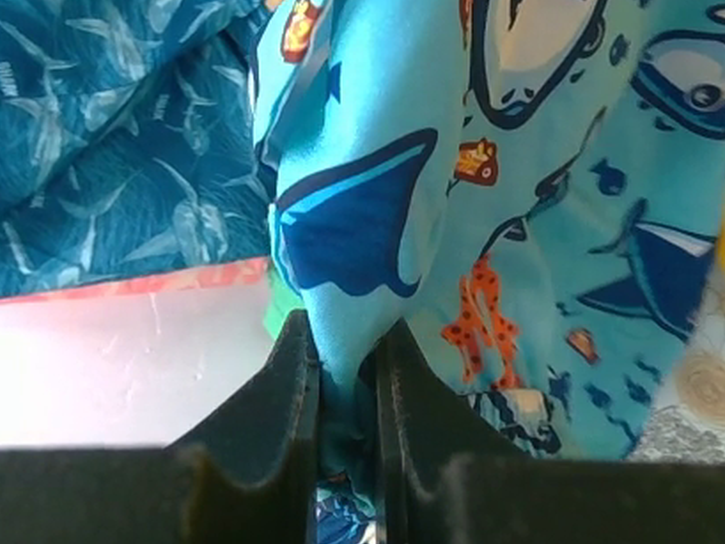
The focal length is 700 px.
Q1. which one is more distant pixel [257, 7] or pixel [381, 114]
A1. Pixel [257, 7].

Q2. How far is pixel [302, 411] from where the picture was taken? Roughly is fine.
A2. Roughly 9 centimeters.

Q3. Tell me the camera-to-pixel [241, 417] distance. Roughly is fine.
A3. Roughly 9 centimeters.

